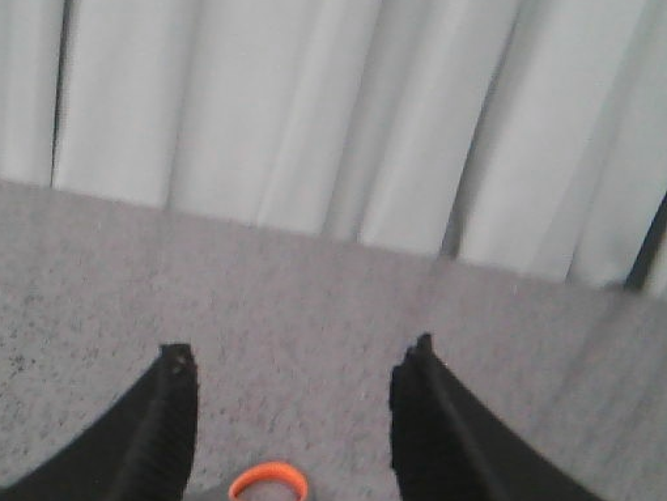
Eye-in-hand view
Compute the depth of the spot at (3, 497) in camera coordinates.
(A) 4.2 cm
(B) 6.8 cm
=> B
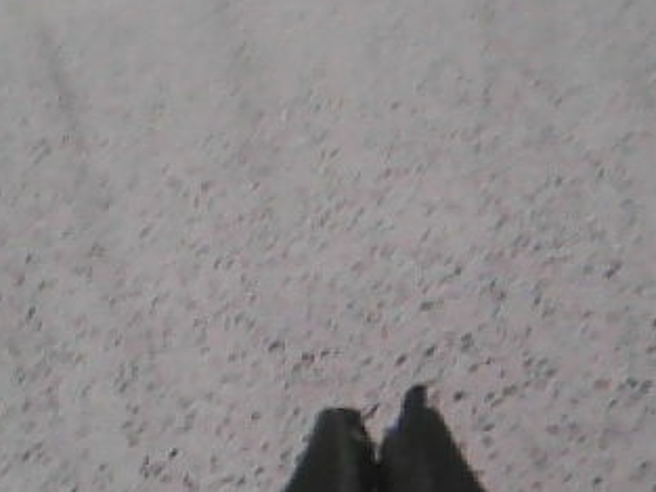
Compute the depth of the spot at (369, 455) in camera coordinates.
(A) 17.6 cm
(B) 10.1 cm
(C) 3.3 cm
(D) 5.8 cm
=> B
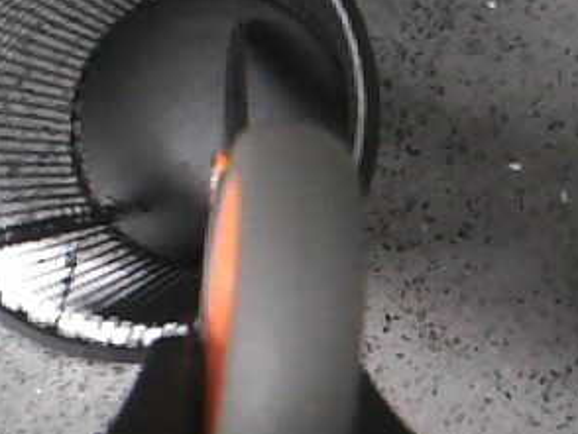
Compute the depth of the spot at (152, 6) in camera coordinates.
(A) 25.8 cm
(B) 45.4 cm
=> A
